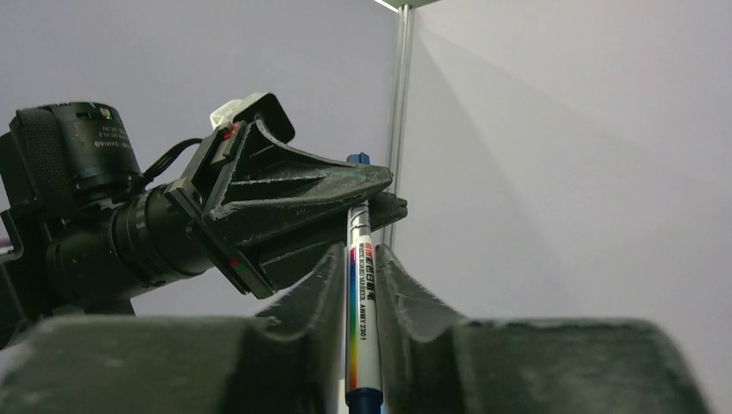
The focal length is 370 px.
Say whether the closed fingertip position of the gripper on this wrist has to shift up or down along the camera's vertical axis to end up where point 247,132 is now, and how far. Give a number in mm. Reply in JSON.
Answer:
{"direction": "up", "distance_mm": 62}

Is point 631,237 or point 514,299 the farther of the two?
point 514,299

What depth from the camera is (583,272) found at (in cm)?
66.0

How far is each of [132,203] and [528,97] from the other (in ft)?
2.293

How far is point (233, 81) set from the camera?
0.699 meters

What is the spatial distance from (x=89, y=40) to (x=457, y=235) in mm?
755

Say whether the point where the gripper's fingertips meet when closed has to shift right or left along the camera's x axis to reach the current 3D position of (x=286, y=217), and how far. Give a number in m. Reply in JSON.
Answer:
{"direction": "left", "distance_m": 0.033}

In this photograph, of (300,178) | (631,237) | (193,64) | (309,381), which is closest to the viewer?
(309,381)

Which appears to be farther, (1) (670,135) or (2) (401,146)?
(2) (401,146)

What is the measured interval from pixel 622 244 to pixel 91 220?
711mm

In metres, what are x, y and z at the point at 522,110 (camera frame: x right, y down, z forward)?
(0.307, -0.189, 0.719)

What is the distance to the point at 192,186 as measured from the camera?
0.174 meters

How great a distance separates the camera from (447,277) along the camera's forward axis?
0.867 m

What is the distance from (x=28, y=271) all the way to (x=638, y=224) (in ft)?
2.434

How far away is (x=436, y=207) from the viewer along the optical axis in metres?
0.880

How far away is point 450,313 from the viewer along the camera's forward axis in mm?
81

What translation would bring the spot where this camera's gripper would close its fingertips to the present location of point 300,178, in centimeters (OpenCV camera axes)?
(-2.9, -3.1, 3.3)

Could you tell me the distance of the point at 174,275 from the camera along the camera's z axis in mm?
215

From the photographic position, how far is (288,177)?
19.6 cm

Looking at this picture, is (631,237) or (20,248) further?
(631,237)

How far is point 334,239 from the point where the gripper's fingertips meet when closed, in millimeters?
31

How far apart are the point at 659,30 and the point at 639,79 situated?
7.2 cm

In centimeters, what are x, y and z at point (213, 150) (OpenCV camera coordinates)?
(-8.6, -3.3, 21.4)

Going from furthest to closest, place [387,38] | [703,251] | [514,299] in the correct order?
[387,38]
[514,299]
[703,251]

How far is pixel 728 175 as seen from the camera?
51.9 centimetres

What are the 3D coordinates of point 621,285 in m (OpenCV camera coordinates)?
(0.429, 0.130, 0.618)

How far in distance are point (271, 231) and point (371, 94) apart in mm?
794
